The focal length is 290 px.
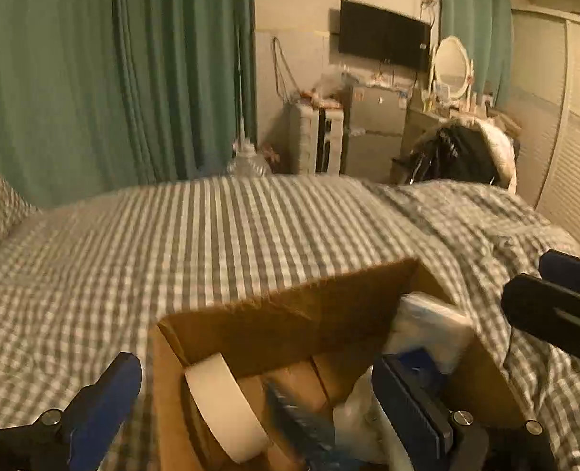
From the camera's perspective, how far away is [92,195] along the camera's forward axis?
125.5cm

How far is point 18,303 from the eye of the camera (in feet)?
0.861

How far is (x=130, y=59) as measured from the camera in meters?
1.541

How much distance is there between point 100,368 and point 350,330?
0.865 ft

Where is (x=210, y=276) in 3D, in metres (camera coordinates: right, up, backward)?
(-0.094, -0.048, -0.339)

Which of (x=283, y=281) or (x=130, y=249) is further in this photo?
(x=130, y=249)

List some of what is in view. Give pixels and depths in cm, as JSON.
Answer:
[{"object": "blue-and-white pack", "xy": [430, 334], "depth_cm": 14.9}, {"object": "brown cardboard box", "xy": [292, 310], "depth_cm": 21.8}]

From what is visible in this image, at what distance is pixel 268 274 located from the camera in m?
0.344

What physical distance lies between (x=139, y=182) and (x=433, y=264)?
215.5cm

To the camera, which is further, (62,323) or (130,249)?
(130,249)

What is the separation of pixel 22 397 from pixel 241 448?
0.763 feet

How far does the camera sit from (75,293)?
0.301 m

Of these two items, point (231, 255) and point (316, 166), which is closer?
point (231, 255)

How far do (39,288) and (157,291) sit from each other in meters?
0.197

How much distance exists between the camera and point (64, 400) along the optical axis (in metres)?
0.191

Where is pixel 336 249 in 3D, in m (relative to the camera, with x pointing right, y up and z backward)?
(0.062, -0.017, -0.386)

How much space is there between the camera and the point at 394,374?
89 millimetres

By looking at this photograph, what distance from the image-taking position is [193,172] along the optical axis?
2133 millimetres
